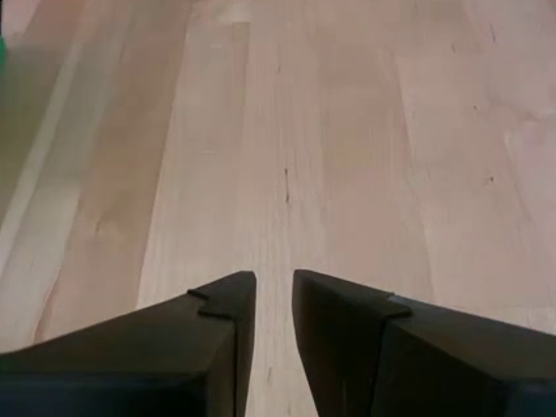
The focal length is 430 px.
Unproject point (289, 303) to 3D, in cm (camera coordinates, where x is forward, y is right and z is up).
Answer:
(20.3, 0.5, -4.6)

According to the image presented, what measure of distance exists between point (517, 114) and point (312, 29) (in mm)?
142

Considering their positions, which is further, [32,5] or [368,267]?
[32,5]

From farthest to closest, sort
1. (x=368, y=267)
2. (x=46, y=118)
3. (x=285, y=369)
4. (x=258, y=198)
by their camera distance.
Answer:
(x=46, y=118)
(x=258, y=198)
(x=368, y=267)
(x=285, y=369)

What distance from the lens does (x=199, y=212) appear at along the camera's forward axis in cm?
23.3

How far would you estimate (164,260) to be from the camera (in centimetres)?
22.0

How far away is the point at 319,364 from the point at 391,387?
3.0 centimetres

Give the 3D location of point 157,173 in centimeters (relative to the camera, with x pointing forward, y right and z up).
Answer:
(25.0, -7.3, 2.1)

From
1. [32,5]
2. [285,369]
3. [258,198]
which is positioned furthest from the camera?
[32,5]

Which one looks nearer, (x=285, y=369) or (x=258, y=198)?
(x=285, y=369)

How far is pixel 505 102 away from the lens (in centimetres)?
25.4

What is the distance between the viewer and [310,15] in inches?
12.26

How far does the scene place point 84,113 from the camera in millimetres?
283

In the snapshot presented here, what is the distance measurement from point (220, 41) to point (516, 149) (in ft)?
0.663

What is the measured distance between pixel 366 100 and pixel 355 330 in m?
0.217

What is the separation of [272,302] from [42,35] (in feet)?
0.979

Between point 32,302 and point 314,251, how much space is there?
0.152m

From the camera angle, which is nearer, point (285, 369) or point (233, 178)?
point (285, 369)

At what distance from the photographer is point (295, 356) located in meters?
0.190

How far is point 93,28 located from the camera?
0.331m

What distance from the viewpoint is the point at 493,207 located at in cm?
22.1

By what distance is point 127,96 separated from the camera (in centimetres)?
28.7

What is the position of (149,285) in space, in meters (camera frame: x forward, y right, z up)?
(0.213, -0.067, -0.040)
